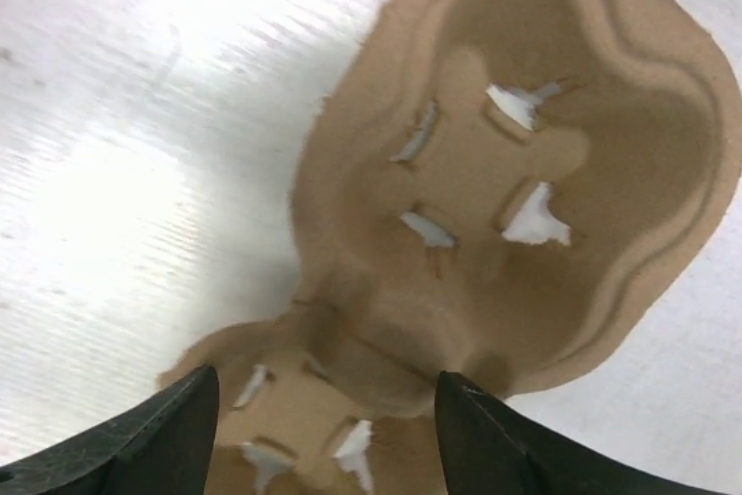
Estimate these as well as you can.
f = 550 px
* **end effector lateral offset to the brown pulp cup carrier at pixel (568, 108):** right by 71 millimetres
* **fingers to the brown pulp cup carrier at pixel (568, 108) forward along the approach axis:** 65 millimetres
